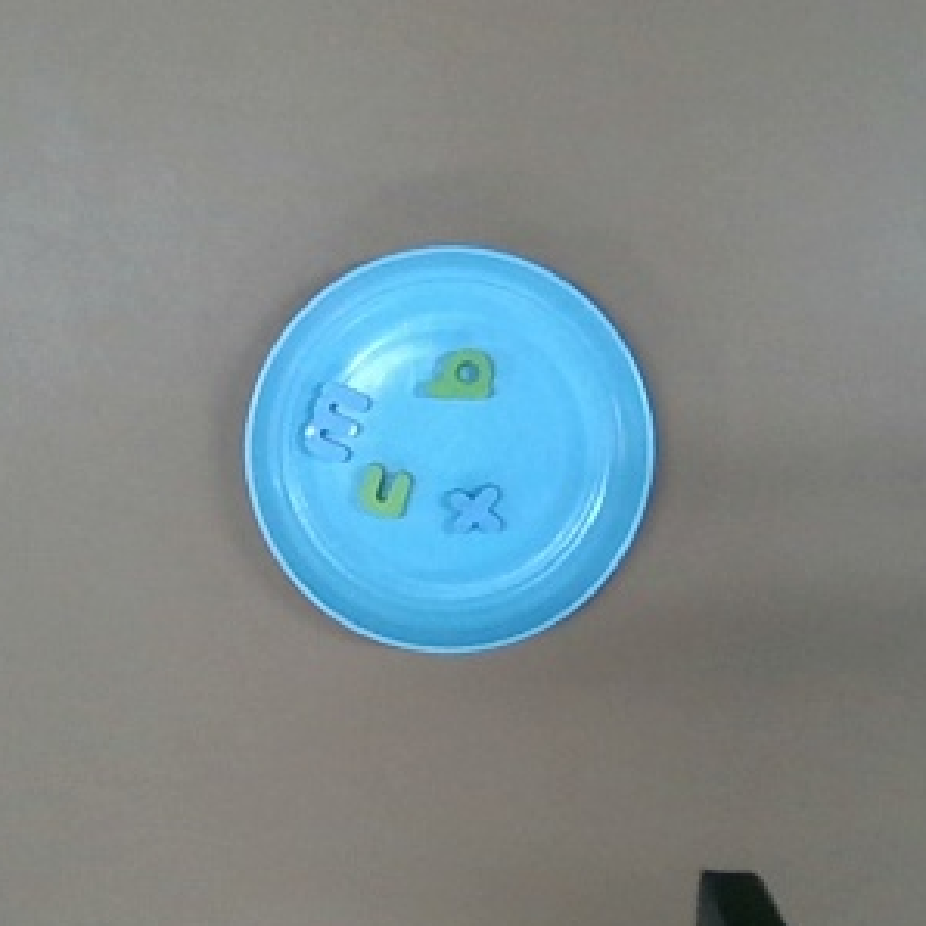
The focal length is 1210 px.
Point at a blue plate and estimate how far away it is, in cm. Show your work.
Pixel: (452, 427)
Edge pixels: (247, 449), (654, 449)
Size in pixels = 654 - 247 = 407 px
Actual size: about 19.9 cm
Depth = focal length * actual size / size in pixels = 1210 * 19.9 / 407 = 59.2 cm
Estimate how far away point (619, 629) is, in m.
0.626
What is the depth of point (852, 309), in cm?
61.1
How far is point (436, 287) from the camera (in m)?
0.595
